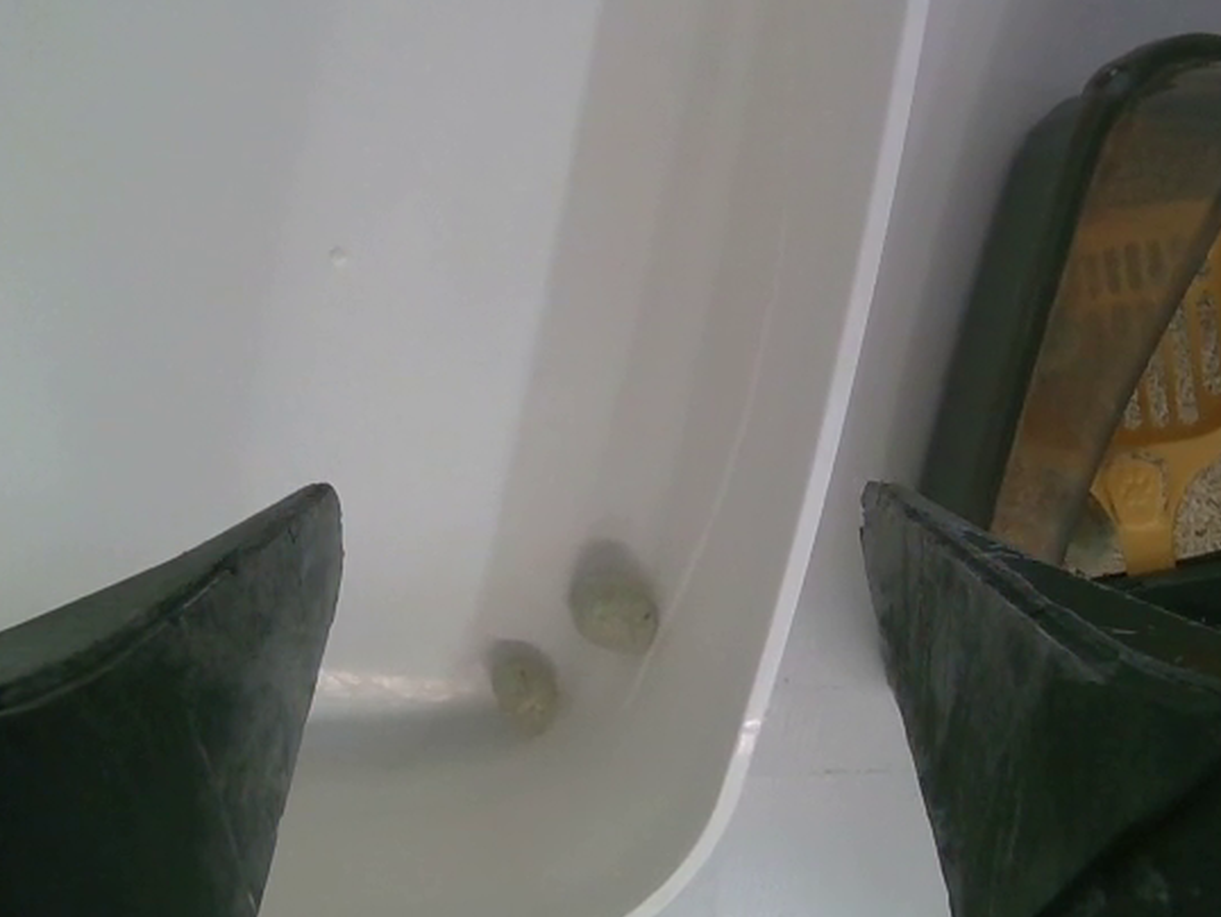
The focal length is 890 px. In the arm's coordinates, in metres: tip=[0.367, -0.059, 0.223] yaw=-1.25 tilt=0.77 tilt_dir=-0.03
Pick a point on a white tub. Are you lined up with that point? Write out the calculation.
White tub: at (441, 184)
Spot straight below the gripper: (440, 365)
Error right in the image ≈ 0.003 m
Error up in the image ≈ 0.069 m
Image right, in the arm's axes = (cos(yaw), sin(yaw)) = (cos(-1.25), sin(-1.25)) = (0.315, -0.949)
Image up, in the arm's axes = (-sin(yaw), cos(yaw)) = (0.949, 0.315)
Move = error right × image right + error up × image up = 0.003 × (0.315, -0.949) + 0.069 × (0.949, 0.315) = (0.066, 0.019) m
Target = tip + move = (0.367, -0.059) + (0.066, 0.019) = (0.433, -0.040) m
Length of the move = √(0.066² + 0.019²) = 0.069 m
Lined up (within 0.02 m)? 0.069 ≥ 0.02, so no
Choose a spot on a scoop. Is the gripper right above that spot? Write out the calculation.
Scoop: at (1192, 405)
Spot straight below the gripper: (440, 365)
Error right in the image ≈ 0.293 m
Error up in the image ≈ -0.021 m
Image right, in the arm's axes = (cos(yaw), sin(yaw)) = (cos(-1.25), sin(-1.25)) = (0.315, -0.949)
Image up, in the arm's axes = (-sin(yaw), cos(yaw)) = (0.949, 0.315)
Move = error right × image right + error up × image up = 0.293 × (0.315, -0.949) + (-0.021) × (0.949, 0.315) = (0.072, -0.285) m
Target = tip + move = (0.367, -0.059) + (0.072, -0.285) = (0.439, -0.344) m
Length of the move = √(0.072² + (-0.285)²) = 0.294 m
Lined up (within 0.02 m)? 0.294 ≥ 0.02, so no
